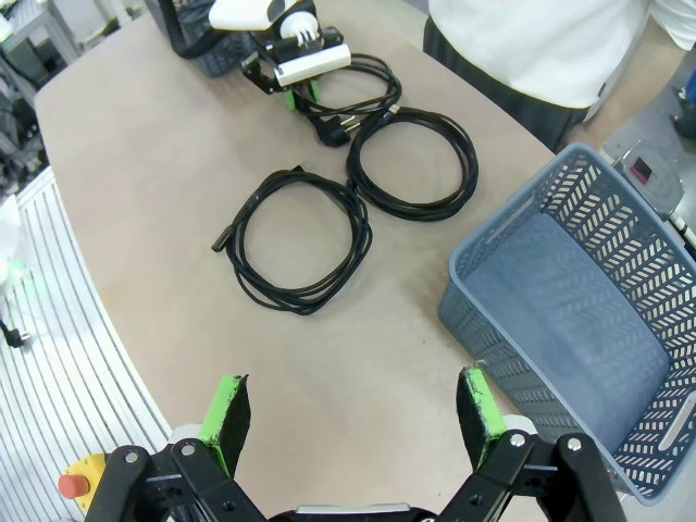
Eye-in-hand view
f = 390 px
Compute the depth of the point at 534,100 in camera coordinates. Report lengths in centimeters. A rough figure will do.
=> The depth is 51 cm.
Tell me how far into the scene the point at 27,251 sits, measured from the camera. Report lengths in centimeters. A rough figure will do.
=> About 62 cm.
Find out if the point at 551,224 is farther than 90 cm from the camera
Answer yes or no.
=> no
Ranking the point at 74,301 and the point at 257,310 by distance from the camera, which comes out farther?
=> The point at 74,301 is the farther one.
